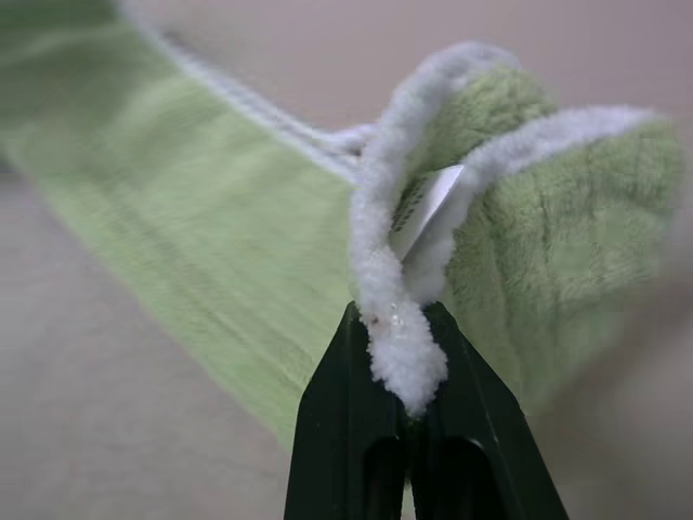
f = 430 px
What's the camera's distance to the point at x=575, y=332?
The point at x=575, y=332 is at a depth of 11.1 cm.
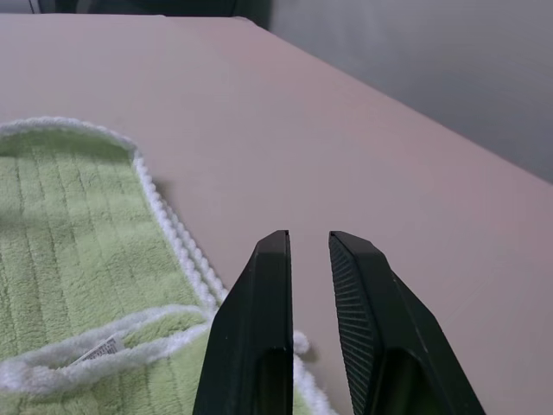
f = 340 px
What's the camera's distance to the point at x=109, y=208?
The point at x=109, y=208 is at a depth of 20.8 cm.
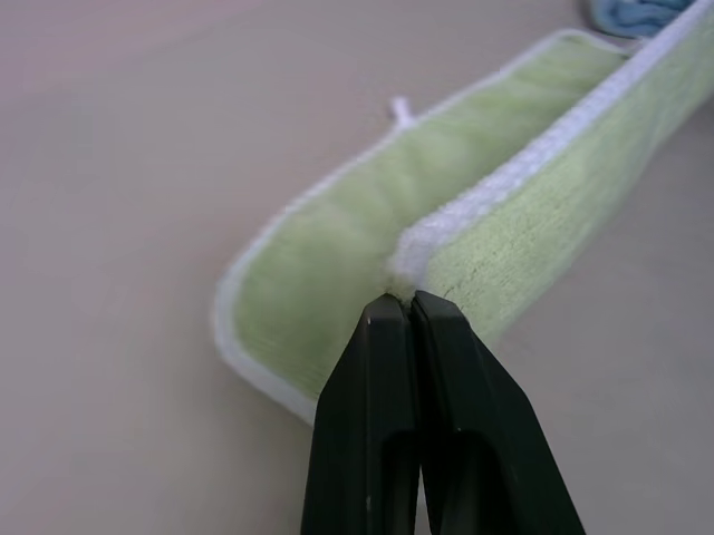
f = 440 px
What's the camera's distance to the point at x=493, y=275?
The point at x=493, y=275 is at a depth of 12.4 cm.
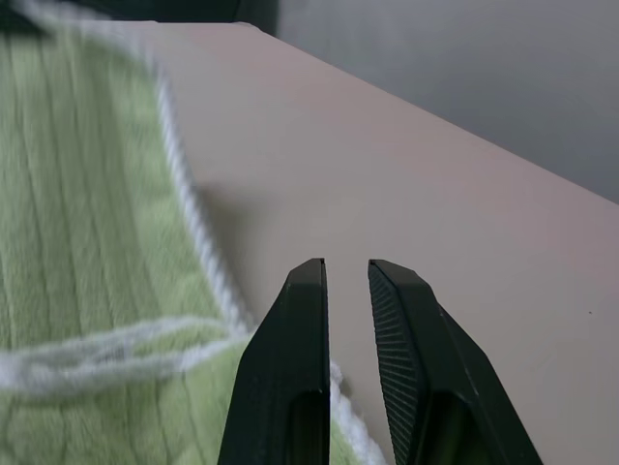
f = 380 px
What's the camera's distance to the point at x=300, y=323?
The point at x=300, y=323 is at a depth of 6.8 cm.
